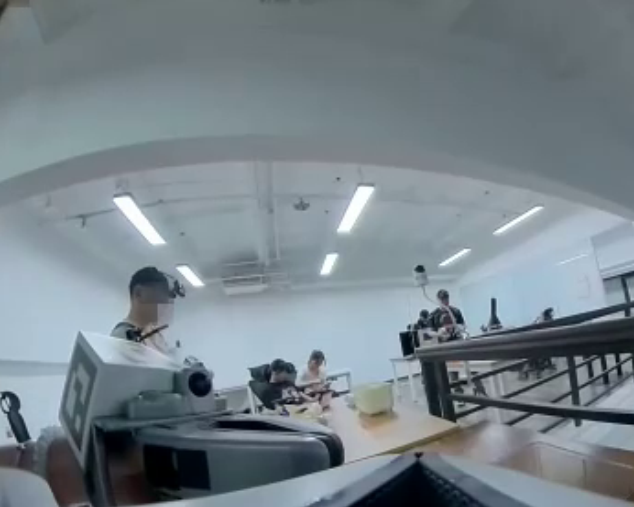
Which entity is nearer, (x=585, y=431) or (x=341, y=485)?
(x=341, y=485)

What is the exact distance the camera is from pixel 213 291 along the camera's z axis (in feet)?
19.560

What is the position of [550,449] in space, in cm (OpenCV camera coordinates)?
(35.3, 30.6, 25.7)

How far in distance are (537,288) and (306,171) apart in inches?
179.31

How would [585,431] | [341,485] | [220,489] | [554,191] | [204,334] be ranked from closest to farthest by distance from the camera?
1. [341,485]
2. [220,489]
3. [585,431]
4. [554,191]
5. [204,334]

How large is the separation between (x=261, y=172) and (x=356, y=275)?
10.279ft

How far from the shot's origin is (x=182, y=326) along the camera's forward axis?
5.685m

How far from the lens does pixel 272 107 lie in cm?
149.8

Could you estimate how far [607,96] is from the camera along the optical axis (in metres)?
1.767

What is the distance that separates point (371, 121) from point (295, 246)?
3.996 metres

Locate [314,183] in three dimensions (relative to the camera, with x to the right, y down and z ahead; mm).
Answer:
(-58, -948, 4001)

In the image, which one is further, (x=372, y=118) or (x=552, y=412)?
(x=372, y=118)

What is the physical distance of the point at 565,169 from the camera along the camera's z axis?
1874mm

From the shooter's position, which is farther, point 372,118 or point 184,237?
point 184,237

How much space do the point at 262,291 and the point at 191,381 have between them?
5863mm

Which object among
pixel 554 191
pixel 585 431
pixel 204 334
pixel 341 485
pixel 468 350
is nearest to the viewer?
pixel 341 485

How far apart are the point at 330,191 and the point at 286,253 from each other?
1.956 meters

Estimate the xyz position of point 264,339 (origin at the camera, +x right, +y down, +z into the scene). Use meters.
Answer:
(-1.082, 1.634, 5.514)

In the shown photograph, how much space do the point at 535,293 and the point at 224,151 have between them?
5404 millimetres

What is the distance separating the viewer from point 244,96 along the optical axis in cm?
148.6

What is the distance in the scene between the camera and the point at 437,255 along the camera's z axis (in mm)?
5935

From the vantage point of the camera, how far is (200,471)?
10.4 centimetres

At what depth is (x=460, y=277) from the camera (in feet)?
19.831
